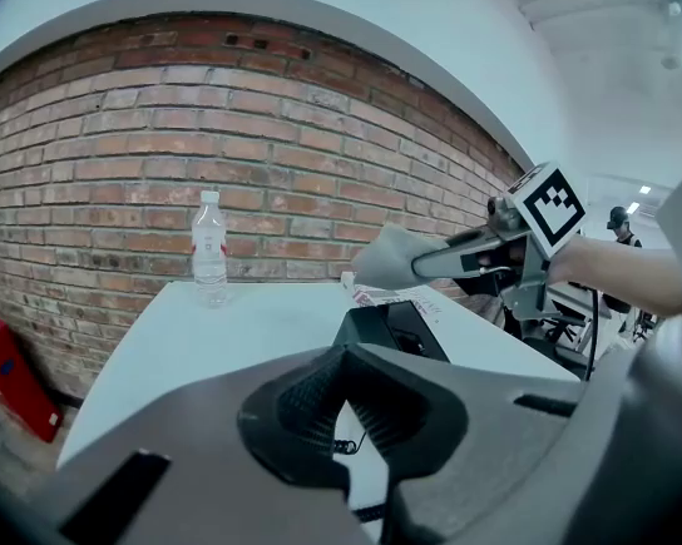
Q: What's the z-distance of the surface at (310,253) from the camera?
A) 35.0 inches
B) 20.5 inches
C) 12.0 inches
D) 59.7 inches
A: B
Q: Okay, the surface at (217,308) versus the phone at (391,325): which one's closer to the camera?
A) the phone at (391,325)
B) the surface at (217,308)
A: A
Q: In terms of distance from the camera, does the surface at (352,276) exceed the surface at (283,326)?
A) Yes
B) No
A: A
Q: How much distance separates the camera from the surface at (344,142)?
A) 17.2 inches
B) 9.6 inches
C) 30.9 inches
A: A
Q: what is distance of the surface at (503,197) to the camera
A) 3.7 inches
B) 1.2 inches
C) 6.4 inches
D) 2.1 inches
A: C
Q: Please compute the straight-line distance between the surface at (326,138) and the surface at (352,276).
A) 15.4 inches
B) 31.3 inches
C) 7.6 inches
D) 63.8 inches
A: A
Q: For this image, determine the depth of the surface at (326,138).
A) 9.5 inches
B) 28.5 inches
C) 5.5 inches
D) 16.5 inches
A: D
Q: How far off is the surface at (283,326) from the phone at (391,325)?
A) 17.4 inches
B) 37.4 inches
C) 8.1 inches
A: C
